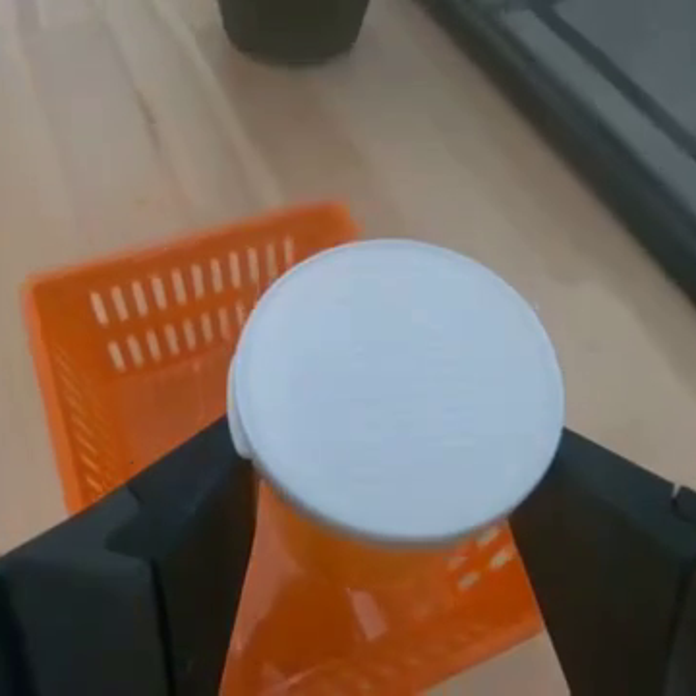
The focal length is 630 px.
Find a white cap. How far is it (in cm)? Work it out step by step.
Pixel: (399, 387)
Opposite edges: (243, 329), (554, 453)
Span in the image = sqrt((554 - 243)**2 + (453 - 329)**2) = 335 px
Physical span ~ 4.7 cm
Depth = focal length * physical span / span in the image = 630 * 4.7 / 335 = 8.8 cm
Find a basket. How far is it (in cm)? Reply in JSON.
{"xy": [136, 316], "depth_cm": 22.4}
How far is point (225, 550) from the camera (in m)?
0.088
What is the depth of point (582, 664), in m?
0.079
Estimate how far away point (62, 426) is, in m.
0.172
